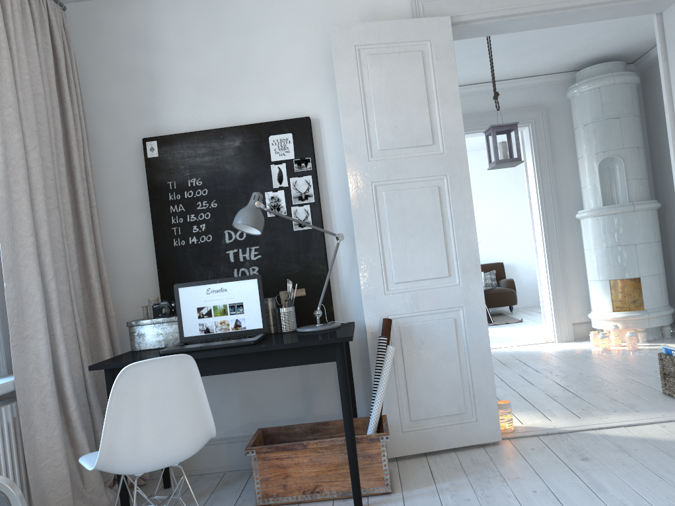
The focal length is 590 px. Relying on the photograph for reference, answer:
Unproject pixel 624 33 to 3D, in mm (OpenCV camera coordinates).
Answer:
(2528, -1937, 5196)

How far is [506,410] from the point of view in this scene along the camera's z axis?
330cm

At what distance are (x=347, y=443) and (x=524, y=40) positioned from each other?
3998 mm

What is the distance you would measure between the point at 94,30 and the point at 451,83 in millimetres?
2045

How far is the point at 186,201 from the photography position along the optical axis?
327 centimetres

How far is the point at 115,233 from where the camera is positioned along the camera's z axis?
11.0 feet

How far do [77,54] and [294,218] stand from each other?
5.17 feet

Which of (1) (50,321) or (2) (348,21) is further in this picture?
(2) (348,21)

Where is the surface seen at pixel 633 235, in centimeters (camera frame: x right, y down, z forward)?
(281, -16, 557)

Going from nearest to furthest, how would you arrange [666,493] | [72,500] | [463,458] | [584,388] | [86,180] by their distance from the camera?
[666,493] → [72,500] → [463,458] → [86,180] → [584,388]

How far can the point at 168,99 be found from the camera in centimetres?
335

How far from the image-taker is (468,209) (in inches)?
125

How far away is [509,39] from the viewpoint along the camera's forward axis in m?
5.02

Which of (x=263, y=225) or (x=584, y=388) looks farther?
(x=584, y=388)

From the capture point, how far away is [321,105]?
10.9 feet

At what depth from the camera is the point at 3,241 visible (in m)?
2.43

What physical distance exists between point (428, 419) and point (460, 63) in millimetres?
3600

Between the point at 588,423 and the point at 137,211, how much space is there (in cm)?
283

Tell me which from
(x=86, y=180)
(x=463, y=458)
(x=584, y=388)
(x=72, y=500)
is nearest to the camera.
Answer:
(x=72, y=500)

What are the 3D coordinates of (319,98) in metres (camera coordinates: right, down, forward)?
(-0.10, -0.87, 3.31)

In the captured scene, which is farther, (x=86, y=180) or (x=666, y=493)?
(x=86, y=180)

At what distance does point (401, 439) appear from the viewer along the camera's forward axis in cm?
309

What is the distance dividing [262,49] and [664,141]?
14.7ft
